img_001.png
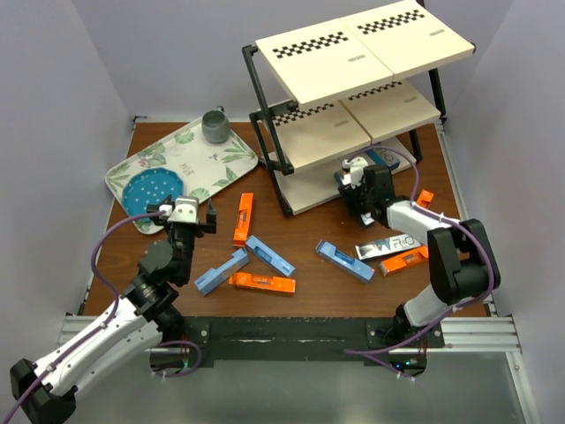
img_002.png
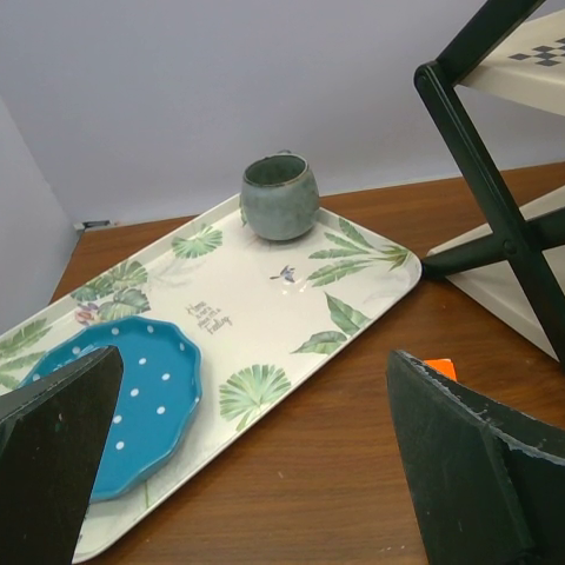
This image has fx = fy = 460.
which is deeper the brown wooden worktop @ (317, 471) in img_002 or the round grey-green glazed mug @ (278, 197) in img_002 The round grey-green glazed mug.
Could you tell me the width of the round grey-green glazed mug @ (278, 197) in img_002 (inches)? 3.8 inches.
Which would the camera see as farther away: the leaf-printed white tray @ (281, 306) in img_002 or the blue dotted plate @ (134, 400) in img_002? The leaf-printed white tray.
